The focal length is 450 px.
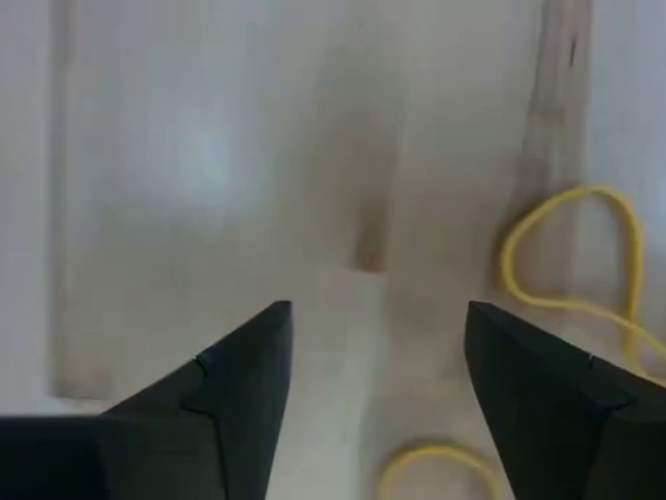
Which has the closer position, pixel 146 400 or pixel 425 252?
pixel 146 400

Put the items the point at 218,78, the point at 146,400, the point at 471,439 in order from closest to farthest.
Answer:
the point at 146,400
the point at 218,78
the point at 471,439

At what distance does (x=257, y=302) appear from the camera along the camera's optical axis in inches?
5.01

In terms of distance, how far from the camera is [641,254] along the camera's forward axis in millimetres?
133

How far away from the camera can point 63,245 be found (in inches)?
4.77

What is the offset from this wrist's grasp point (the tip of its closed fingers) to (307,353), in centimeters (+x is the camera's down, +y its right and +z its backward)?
(1.1, -2.1, -2.2)

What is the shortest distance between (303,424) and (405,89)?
0.100 m

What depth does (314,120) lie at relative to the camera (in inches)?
4.76

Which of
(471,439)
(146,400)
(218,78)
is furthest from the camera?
(471,439)

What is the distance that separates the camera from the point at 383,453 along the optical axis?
0.137 meters

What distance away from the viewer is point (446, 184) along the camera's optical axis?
0.126 metres

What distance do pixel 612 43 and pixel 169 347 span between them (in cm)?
15.1

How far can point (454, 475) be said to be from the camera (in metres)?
0.140

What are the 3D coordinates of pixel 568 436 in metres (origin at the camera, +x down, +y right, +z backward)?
(0.028, 0.036, -0.067)

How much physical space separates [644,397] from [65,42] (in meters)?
0.143

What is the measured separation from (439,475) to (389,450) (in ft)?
0.061

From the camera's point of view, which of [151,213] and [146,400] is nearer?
[146,400]

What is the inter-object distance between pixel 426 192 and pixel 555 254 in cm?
4.4

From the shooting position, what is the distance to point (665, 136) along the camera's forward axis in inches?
5.06

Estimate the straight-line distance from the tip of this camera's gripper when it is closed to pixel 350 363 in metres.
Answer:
0.028

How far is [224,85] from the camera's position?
11.8 centimetres

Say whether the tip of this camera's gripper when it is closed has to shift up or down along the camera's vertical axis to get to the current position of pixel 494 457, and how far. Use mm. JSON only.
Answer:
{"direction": "down", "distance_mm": 47}

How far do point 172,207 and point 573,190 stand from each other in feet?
0.371

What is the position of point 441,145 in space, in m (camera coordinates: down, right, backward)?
(-0.029, 0.030, -0.124)

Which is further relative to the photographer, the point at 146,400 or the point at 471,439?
the point at 471,439

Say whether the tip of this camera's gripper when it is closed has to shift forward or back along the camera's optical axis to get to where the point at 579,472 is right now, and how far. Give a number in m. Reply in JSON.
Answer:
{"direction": "back", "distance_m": 0.044}

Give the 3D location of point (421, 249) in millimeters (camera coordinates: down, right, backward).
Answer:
(0, 25, -128)
